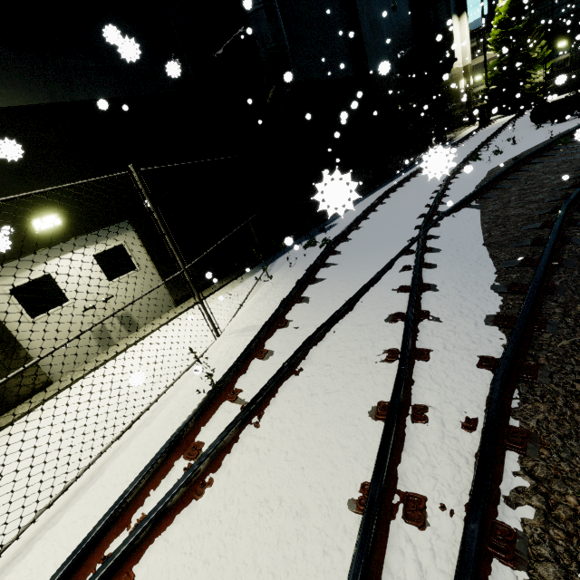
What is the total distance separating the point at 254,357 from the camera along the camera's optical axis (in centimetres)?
408

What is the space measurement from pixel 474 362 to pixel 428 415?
837 millimetres

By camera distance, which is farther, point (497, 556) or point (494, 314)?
point (494, 314)

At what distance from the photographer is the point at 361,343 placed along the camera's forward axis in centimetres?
362

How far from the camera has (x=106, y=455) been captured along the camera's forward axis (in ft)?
12.0

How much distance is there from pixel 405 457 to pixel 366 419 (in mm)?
473

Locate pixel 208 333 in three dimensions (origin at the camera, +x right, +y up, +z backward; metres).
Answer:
(-1.65, -0.88, -5.91)

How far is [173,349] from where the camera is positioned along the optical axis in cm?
577

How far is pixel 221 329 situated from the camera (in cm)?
588

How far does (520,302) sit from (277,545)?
3.58 metres

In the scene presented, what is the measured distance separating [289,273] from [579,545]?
5.69m

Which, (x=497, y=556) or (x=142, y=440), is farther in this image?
(x=142, y=440)

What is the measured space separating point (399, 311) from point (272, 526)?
9.31 ft

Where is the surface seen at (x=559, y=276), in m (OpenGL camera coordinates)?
(3.38, 0.16, -3.63)

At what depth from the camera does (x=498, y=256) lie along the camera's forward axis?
4.60 meters

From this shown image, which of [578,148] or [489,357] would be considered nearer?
[489,357]

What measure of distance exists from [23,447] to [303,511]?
484cm

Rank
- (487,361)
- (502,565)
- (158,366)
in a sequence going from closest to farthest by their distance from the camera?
1. (502,565)
2. (487,361)
3. (158,366)

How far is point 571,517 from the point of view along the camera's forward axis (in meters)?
1.70

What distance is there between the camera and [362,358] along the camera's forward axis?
3385 mm

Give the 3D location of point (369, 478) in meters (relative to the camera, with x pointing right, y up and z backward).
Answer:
(0.60, -1.42, -2.19)

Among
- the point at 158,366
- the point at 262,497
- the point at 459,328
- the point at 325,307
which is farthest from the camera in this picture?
the point at 158,366

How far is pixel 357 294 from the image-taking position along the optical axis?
4.54m
